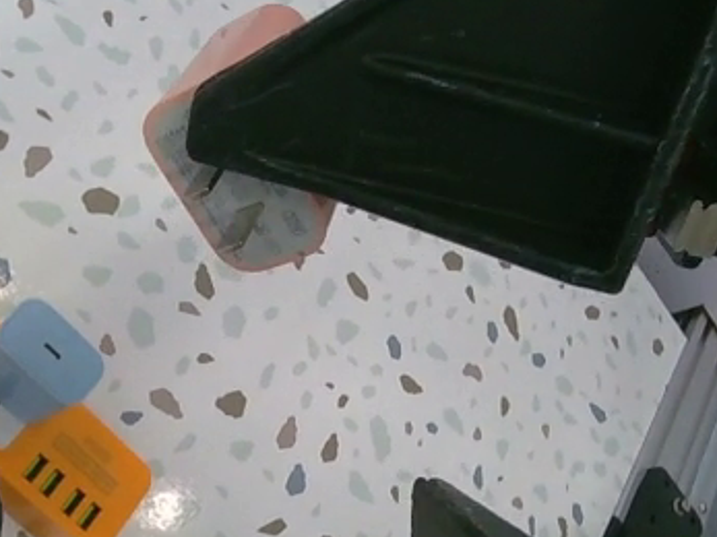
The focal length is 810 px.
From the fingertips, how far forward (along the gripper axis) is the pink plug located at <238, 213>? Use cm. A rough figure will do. about 5cm
